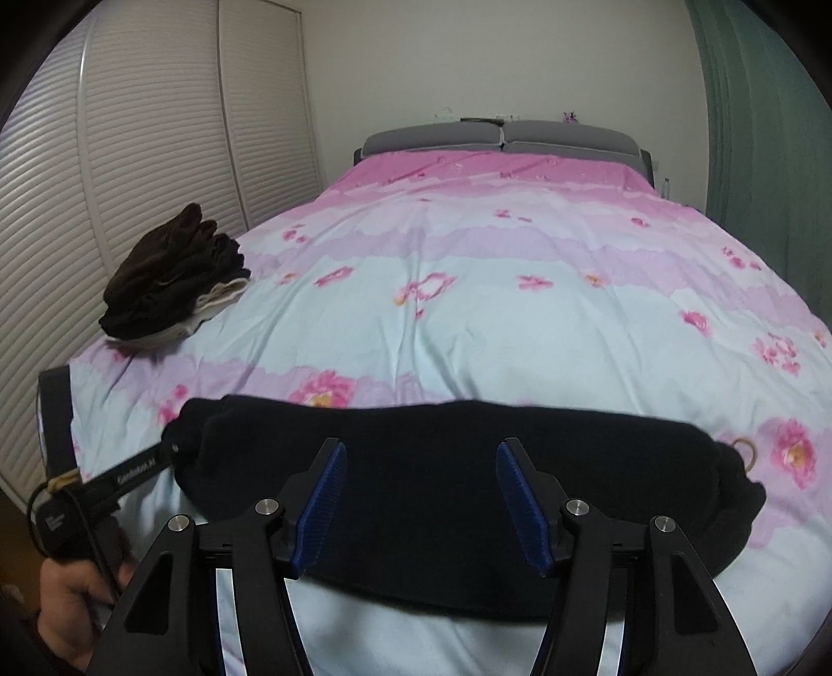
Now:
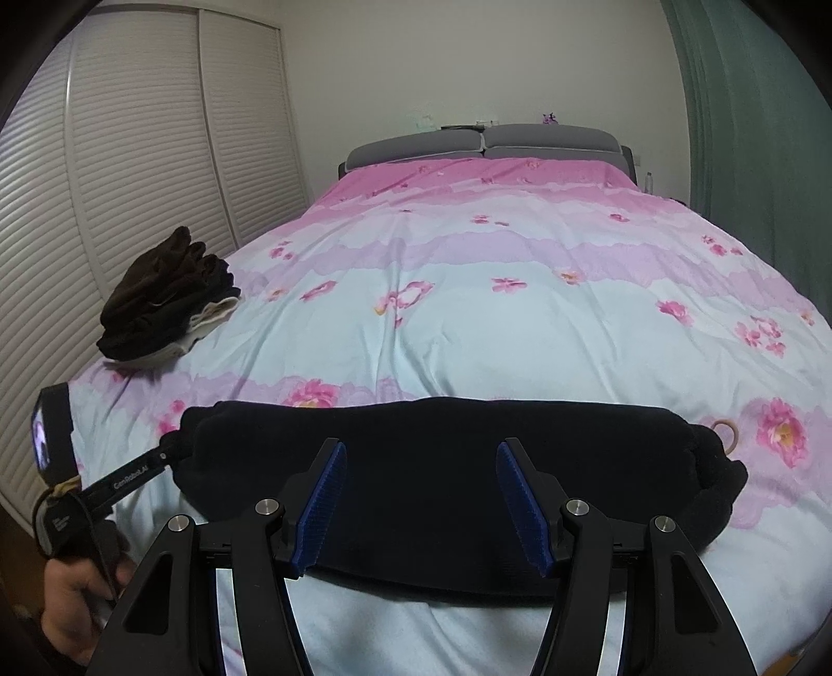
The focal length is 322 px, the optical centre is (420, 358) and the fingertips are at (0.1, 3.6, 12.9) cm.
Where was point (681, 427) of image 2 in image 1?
[705, 444]
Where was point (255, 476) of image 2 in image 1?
[259, 476]
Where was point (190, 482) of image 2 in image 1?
[193, 482]
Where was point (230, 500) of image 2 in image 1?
[233, 501]
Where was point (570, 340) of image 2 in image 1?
[596, 345]
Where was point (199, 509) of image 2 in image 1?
[200, 509]
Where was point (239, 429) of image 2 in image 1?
[245, 429]
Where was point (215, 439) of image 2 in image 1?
[221, 438]
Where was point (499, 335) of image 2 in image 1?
[526, 335]
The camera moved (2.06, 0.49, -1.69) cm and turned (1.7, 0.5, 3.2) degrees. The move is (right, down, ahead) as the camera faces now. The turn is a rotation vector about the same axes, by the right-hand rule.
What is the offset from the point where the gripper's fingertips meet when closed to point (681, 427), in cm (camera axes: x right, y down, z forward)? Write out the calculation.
Match in image 1: (705, 444)
Lens distortion: too large to triangulate
Estimated depth ~ 19.0 cm
Right of the camera ~ 21.1 cm
Down from the camera ~ 5.6 cm
Offset = (right, down, depth) - fingertips = (21.1, 5.6, 19.0) - (0.1, 3.6, 12.9) = (21.0, 2.0, 6.1) cm
Would closing now pinch that exact spot? no
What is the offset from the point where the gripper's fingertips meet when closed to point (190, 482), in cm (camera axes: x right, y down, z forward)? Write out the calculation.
Match in image 1: (193, 482)
Lens distortion: too large to triangulate
Estimated depth ~ 21.4 cm
Right of the camera ~ -20.3 cm
Down from the camera ~ 11.0 cm
Offset = (right, down, depth) - fingertips = (-20.3, 11.0, 21.4) - (0.1, 3.6, 12.9) = (-20.4, 7.4, 8.5) cm
Would closing now pinch that exact spot? no
